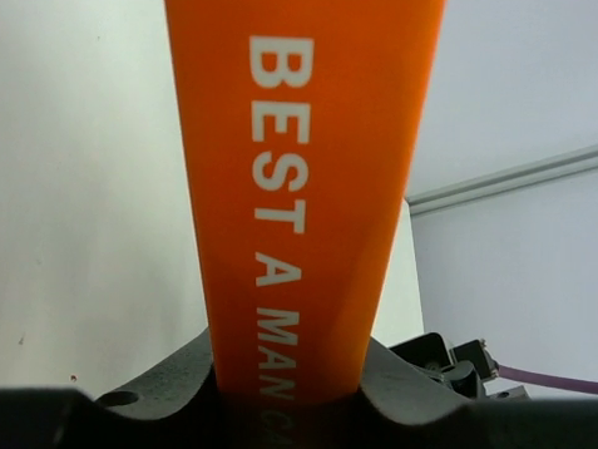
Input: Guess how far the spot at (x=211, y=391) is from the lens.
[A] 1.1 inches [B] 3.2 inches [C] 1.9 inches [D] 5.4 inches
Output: B
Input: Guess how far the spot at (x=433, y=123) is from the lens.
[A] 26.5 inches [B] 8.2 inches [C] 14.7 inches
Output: A
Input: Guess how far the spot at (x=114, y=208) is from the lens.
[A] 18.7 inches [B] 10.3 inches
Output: B
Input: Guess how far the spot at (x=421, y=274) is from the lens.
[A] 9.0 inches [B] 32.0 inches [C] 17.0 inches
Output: B
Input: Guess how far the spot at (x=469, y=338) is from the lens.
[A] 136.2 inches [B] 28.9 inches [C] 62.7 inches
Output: B
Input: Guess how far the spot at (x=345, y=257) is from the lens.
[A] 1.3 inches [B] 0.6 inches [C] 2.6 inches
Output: C
